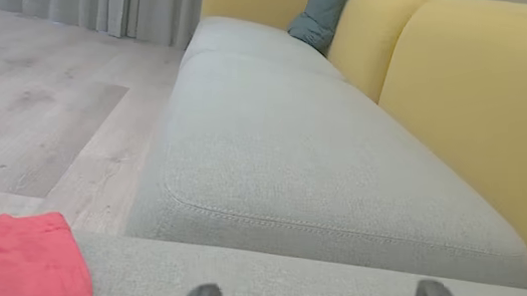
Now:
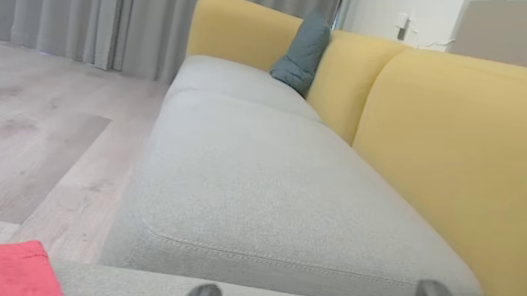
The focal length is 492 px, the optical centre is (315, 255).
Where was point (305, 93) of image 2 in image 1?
[326, 51]
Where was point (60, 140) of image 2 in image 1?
[78, 111]
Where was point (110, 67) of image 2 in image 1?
[124, 34]
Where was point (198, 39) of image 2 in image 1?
[212, 0]
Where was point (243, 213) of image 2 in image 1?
[273, 177]
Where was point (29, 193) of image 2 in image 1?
[50, 165]
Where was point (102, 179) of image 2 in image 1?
[123, 148]
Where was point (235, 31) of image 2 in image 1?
out of view
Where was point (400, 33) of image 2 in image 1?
out of view
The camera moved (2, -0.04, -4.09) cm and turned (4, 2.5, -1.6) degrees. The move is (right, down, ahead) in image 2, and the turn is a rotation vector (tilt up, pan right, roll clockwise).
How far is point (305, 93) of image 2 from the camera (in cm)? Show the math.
Match in image 1: (326, 51)
Lens distortion: small
Without the rotation = (326, 51) rotated by (-4, -2.5, 1.6) degrees = (310, 90)
Shift in x = 310 − 305 = 5 px, too small to triangulate
Depth ≈ 238.1 cm
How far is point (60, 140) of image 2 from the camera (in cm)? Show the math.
Match in image 1: (78, 111)
Lens distortion: small
Without the rotation = (78, 111) rotated by (-4, -2.5, 1.6) degrees = (59, 138)
Shift in y = 138 − 140 = -2 px, too small to triangulate
Depth ≈ 178.2 cm
